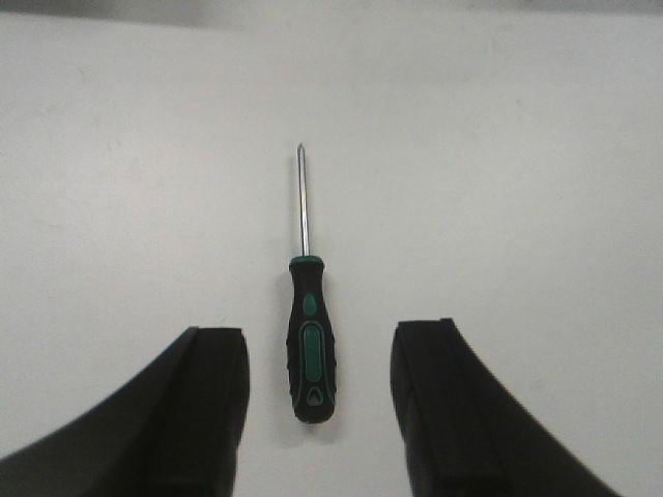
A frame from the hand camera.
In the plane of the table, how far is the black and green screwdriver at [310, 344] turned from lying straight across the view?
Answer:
About 87°
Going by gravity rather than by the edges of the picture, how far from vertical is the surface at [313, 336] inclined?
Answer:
About 81°
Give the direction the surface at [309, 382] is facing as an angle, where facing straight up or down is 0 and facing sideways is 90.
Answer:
About 15°
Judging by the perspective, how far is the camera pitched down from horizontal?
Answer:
About 68°
